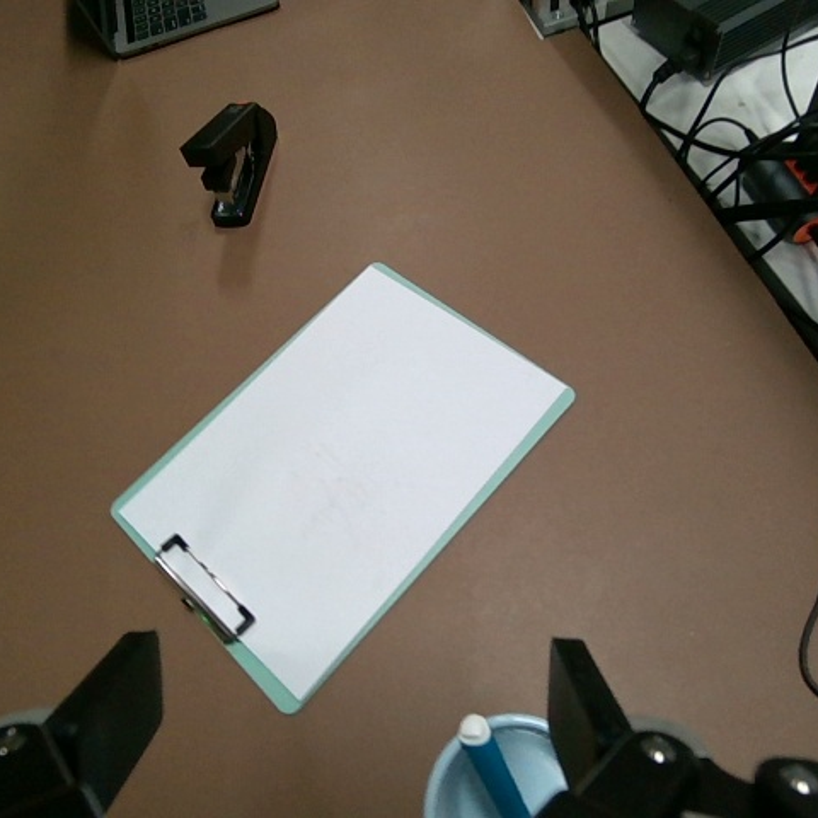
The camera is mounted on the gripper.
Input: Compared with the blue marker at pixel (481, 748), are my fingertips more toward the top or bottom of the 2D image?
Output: Top
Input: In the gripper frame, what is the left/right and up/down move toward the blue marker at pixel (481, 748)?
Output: Right by 4.8 centimetres, then down by 11.3 centimetres
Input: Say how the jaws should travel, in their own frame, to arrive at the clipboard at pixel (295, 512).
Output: Left by 6.8 centimetres, then down by 5.3 centimetres, then forward by 32.6 centimetres
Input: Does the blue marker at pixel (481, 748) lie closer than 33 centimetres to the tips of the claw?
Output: Yep
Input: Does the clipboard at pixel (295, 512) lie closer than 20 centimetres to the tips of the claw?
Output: Nope
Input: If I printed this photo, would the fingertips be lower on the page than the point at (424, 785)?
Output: Nope
